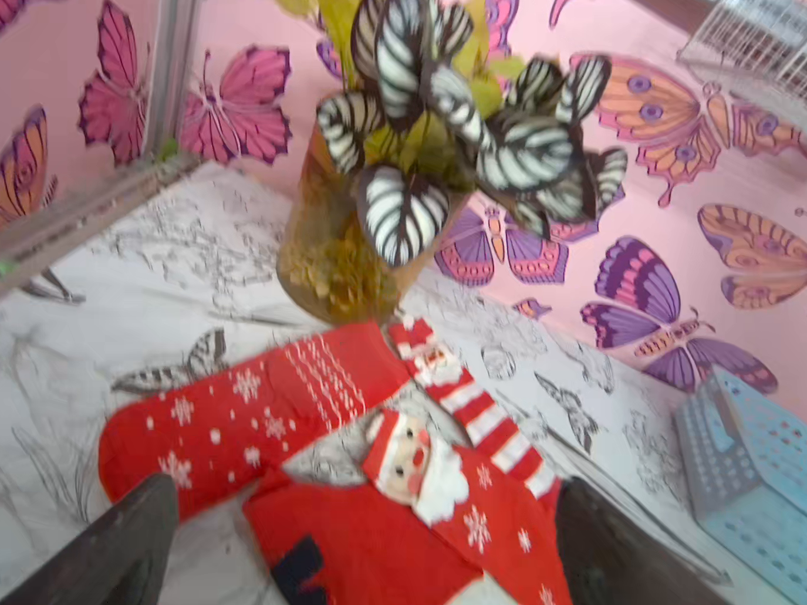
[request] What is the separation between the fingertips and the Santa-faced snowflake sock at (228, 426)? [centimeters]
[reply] 20 centimeters
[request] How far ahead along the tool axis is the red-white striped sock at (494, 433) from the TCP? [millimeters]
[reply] 194 millimeters
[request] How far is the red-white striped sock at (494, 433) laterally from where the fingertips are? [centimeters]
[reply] 11 centimeters right
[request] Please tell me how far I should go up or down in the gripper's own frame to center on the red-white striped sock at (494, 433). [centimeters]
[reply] 19 centimeters down
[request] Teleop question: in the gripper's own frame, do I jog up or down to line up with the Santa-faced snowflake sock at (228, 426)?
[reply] down
